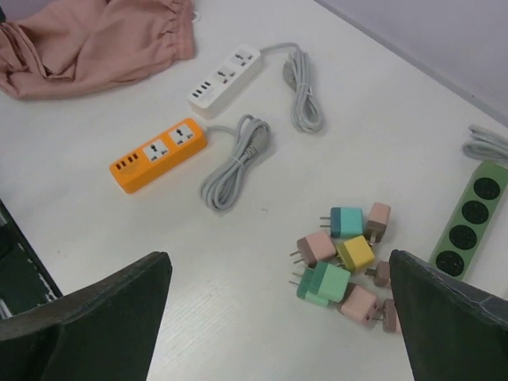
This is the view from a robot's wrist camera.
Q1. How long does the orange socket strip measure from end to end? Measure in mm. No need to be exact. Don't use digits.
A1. One hundred fifty-eight millimetres.

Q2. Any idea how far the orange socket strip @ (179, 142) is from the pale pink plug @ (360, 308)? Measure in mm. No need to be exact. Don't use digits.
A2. Three hundred eighty-two millimetres.

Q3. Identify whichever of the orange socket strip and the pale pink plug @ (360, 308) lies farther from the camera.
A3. The orange socket strip.

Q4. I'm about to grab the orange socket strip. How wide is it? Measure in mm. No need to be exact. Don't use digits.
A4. Fifty-seven millimetres.

